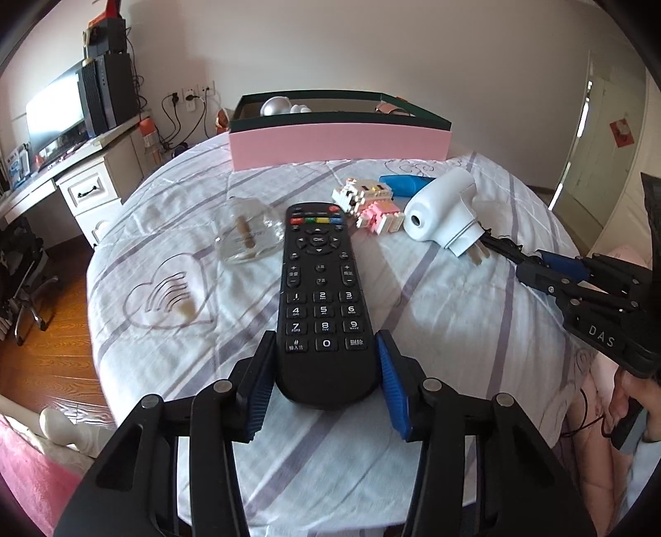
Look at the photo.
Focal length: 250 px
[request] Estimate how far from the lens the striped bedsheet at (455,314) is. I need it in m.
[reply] 0.134 meters.
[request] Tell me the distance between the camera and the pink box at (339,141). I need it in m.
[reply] 0.263 meters.
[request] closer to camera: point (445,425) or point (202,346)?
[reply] Point (445,425).
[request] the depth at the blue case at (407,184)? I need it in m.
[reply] 0.218 meters.
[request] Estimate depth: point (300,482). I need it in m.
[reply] 0.076 meters.
